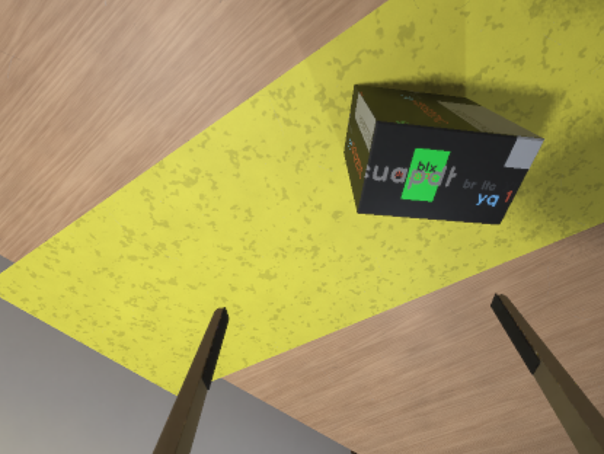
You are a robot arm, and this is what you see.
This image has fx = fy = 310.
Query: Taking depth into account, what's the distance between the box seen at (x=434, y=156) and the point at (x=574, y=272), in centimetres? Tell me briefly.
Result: About 25.2 centimetres, straight-line.
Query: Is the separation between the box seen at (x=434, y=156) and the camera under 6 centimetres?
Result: Nope
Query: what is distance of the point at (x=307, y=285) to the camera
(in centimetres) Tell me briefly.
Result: Maybe 28.3 centimetres.
